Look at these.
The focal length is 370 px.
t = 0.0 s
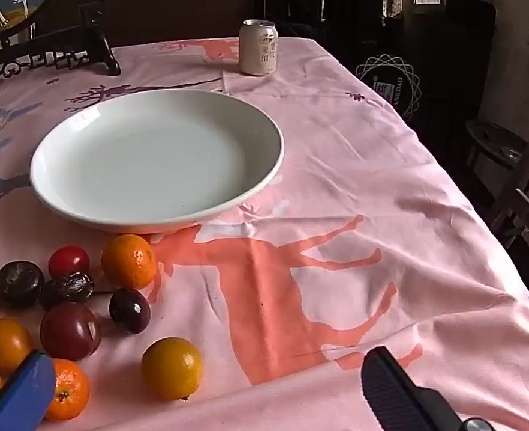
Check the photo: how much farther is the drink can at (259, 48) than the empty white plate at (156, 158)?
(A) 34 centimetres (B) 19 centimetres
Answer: B
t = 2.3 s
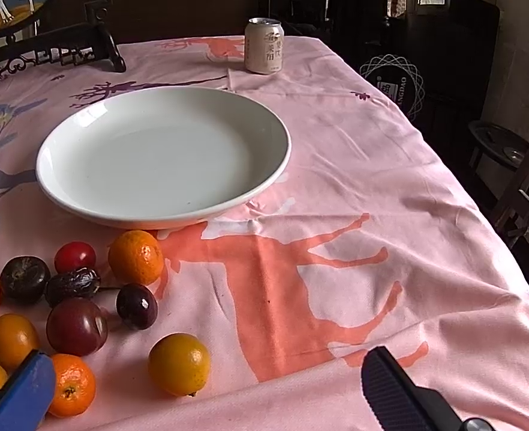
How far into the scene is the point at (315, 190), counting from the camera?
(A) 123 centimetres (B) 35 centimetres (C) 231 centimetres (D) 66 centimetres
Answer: B
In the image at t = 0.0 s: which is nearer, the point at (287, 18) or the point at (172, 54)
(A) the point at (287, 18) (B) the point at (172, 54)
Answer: B
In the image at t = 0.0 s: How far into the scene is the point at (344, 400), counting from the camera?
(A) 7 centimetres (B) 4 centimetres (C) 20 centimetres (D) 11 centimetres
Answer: C
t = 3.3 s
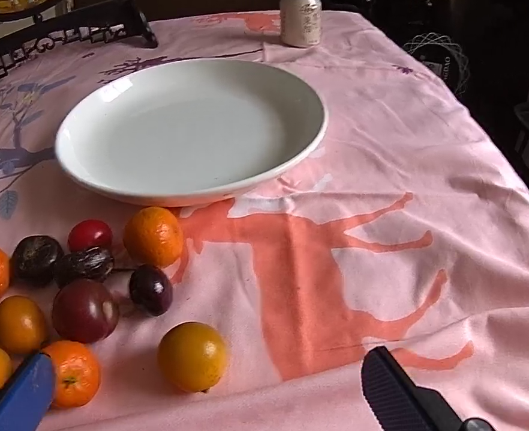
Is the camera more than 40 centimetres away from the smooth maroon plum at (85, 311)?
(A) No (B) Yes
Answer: A
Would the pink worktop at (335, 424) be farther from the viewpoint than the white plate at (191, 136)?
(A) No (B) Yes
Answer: A
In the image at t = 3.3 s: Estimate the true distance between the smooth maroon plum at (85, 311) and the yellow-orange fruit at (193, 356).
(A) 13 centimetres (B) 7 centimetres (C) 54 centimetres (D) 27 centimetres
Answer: B
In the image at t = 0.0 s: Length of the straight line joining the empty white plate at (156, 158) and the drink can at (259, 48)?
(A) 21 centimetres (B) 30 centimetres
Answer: B
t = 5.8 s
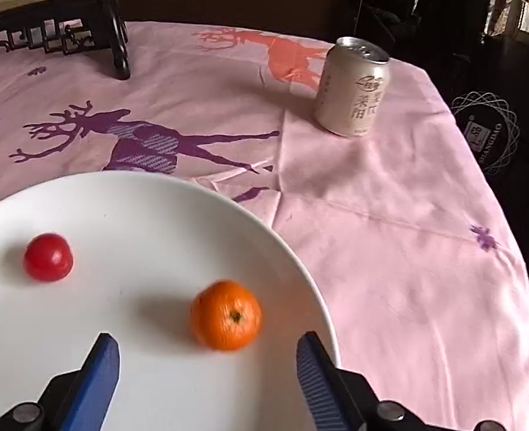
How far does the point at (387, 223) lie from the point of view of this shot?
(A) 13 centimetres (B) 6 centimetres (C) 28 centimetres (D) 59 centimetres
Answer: C
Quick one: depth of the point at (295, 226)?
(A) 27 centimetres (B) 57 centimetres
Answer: A
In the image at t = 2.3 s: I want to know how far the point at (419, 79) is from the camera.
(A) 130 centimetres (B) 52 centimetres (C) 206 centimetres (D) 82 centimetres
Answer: A
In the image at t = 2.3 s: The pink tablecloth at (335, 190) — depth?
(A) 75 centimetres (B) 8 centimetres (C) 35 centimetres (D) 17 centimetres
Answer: C
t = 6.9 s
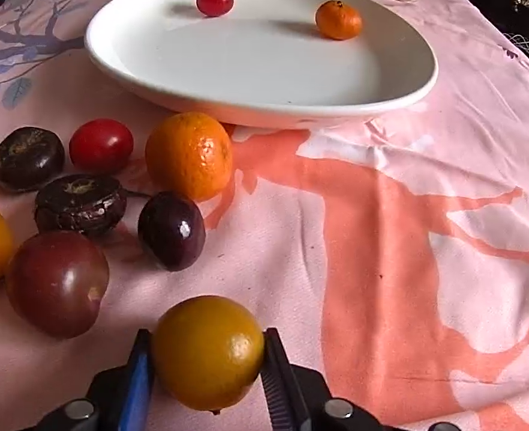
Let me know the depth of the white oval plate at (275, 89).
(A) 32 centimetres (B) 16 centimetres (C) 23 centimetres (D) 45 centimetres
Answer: C
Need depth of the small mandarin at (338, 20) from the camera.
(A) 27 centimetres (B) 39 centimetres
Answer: A
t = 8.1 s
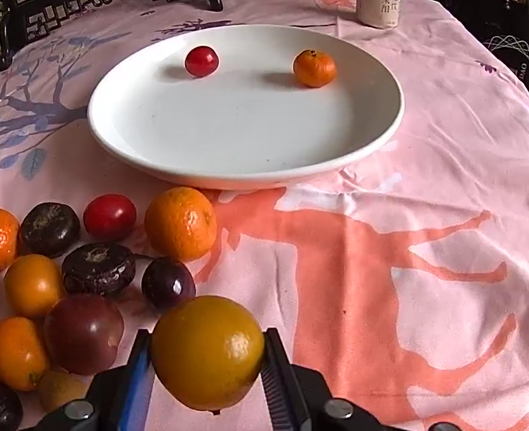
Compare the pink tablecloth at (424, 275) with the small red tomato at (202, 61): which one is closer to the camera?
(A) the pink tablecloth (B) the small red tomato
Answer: A
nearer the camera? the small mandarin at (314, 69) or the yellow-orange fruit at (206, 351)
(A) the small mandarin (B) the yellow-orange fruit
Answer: B
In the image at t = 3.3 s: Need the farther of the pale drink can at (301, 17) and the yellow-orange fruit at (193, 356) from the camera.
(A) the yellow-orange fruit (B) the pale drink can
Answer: B
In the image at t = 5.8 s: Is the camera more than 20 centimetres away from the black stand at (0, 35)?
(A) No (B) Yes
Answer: B
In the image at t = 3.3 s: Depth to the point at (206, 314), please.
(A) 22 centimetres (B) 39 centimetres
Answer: A
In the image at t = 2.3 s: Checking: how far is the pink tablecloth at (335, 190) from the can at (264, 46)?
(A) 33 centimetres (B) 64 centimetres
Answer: A
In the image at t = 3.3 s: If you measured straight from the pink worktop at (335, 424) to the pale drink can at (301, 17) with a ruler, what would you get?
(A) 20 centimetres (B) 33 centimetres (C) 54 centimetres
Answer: C
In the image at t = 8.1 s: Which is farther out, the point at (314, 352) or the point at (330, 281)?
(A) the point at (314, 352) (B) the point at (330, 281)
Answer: B
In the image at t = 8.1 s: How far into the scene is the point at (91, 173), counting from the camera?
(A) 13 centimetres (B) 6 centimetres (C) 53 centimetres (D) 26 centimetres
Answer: D
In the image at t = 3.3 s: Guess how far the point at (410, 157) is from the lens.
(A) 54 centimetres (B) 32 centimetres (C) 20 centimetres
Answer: B
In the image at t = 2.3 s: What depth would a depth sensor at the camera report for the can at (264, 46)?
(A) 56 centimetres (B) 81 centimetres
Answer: A
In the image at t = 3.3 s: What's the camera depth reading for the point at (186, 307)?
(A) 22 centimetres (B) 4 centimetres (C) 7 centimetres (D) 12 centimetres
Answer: A
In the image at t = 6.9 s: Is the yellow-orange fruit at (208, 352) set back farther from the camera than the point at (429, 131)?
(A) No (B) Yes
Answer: A
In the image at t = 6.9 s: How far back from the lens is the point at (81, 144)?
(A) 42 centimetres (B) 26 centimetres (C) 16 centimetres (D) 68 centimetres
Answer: C
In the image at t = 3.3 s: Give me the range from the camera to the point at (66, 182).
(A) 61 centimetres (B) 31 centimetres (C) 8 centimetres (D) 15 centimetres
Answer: B
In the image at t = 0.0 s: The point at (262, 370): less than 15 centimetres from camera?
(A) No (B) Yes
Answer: A
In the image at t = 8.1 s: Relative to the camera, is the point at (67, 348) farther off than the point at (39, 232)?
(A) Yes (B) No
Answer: B
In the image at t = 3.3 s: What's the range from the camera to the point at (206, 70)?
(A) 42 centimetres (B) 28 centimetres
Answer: A
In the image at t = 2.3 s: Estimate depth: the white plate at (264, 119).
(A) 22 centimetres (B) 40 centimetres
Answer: B
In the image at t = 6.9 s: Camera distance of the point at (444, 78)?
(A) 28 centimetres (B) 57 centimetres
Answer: A
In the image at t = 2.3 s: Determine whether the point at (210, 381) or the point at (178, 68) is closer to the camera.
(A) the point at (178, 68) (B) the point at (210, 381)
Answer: B
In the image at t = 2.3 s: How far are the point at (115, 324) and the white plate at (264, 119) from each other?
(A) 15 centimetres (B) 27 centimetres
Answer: B
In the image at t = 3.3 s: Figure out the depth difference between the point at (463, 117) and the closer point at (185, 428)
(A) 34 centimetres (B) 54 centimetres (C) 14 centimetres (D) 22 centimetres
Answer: D
